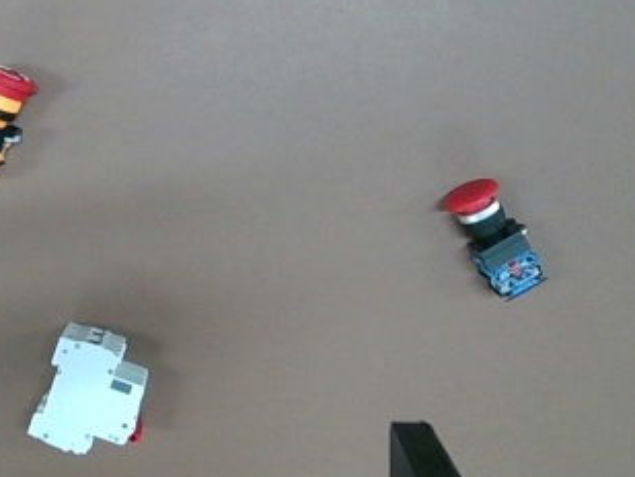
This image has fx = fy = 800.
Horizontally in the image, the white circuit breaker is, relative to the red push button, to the left.
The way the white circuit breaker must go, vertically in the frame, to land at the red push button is up.
